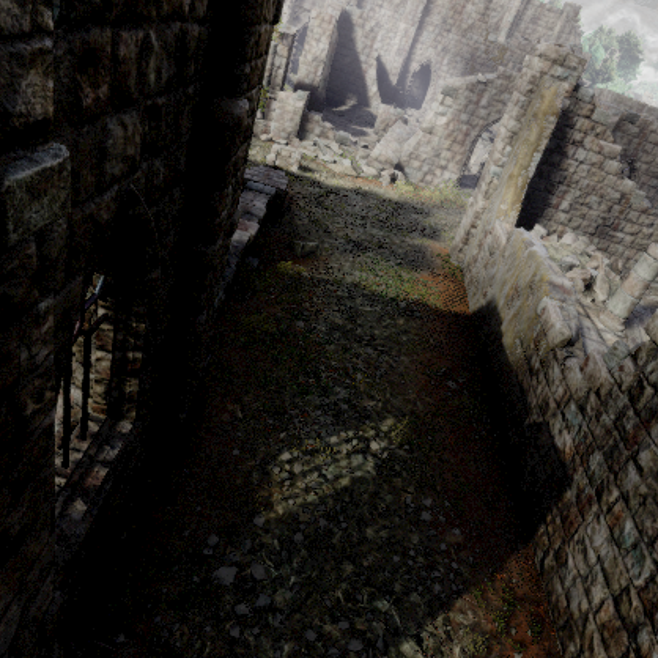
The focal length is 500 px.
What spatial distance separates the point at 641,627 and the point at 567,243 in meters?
11.9

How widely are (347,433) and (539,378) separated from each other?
3.66m

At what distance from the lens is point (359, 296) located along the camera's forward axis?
13.5m

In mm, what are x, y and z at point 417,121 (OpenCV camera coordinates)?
(6294, -14609, 33983)

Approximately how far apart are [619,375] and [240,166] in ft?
19.2

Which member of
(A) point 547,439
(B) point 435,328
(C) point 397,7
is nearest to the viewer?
(A) point 547,439

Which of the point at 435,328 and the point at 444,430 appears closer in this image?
the point at 444,430

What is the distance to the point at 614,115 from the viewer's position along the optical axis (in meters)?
21.9

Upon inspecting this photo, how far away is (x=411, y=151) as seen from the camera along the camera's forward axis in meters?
24.3

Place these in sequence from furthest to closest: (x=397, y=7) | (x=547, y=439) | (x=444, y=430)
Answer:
(x=397, y=7)
(x=444, y=430)
(x=547, y=439)

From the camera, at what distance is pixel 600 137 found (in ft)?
48.2

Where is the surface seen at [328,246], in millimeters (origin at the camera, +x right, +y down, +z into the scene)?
(12, -2654, 15763)

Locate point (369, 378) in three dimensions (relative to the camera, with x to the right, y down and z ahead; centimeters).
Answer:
(87, 100, 1061)

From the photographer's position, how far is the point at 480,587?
722 centimetres

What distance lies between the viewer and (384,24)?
125ft

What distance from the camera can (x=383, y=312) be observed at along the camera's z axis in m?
13.1

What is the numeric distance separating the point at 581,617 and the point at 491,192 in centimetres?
1243

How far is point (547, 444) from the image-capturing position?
27.3ft

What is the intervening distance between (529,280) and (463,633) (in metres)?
6.92

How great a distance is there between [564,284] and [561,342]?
1940 mm

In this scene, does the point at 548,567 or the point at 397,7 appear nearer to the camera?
the point at 548,567

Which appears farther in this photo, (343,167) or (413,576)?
(343,167)

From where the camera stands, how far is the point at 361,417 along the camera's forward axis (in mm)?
9541
